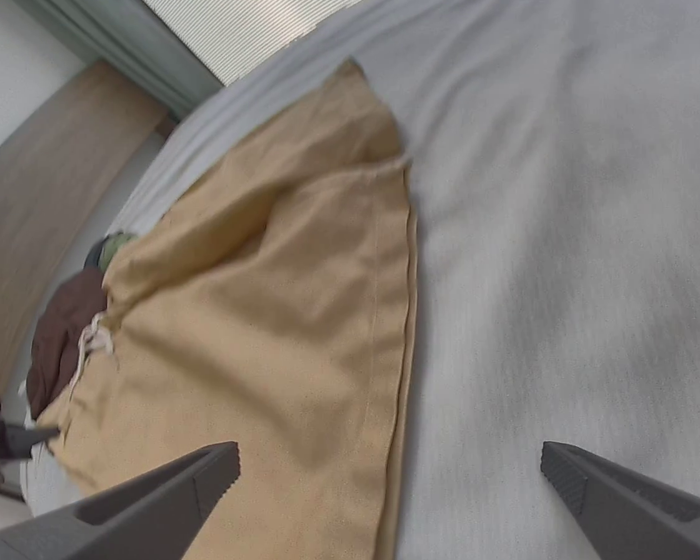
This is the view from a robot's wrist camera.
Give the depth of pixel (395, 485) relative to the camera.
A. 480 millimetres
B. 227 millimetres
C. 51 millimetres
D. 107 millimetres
D. 107 millimetres
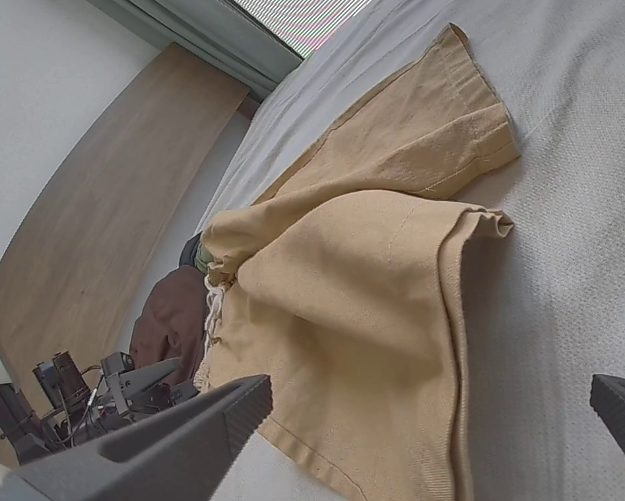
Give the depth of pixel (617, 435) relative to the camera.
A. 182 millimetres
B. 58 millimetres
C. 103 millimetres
B. 58 millimetres
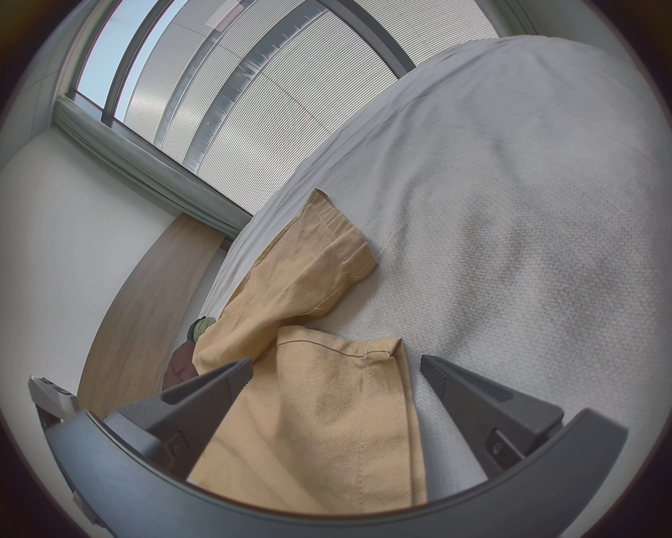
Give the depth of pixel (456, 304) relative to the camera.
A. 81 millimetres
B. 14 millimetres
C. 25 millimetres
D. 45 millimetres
A. 81 millimetres
